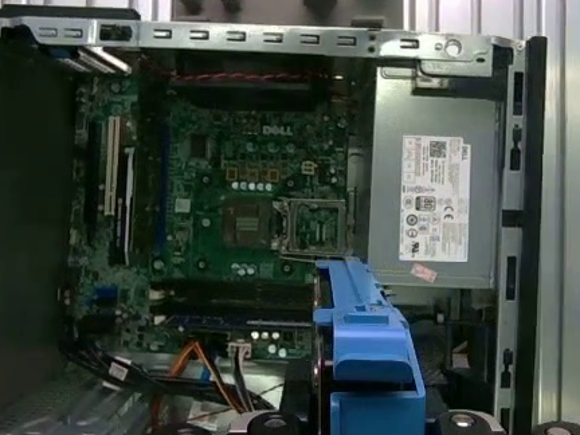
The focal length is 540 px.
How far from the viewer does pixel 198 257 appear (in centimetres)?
47.7

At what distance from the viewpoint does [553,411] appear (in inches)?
19.18

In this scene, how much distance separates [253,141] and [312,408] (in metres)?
0.358

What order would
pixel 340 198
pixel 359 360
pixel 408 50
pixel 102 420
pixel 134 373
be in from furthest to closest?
1. pixel 340 198
2. pixel 134 373
3. pixel 102 420
4. pixel 408 50
5. pixel 359 360

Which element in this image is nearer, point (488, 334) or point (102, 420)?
point (488, 334)

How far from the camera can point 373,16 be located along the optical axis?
435 mm

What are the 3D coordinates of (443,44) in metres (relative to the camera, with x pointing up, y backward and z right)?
(0.103, -0.308, 0.092)

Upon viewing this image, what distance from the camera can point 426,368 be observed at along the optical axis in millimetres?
477

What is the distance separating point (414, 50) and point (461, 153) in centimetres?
7.0

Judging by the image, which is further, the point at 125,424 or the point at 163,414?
the point at 163,414

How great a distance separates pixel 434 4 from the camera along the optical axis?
0.475 meters

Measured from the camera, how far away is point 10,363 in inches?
14.93

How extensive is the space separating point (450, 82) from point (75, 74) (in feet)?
1.073

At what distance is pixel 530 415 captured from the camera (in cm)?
31.7

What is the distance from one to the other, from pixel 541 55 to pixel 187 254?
12.73 inches

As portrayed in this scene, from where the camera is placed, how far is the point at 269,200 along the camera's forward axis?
0.470 meters

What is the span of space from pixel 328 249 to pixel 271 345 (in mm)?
96

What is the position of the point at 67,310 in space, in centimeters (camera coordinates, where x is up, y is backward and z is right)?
(-8.1, -48.2, -19.3)

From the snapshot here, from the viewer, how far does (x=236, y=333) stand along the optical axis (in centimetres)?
46.9

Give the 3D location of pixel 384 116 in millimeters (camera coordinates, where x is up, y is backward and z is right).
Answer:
(63, -325, 59)

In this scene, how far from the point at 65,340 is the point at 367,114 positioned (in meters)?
0.312

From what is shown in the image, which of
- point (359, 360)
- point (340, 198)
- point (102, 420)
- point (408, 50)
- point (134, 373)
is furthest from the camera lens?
point (340, 198)

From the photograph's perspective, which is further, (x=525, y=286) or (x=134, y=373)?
(x=134, y=373)
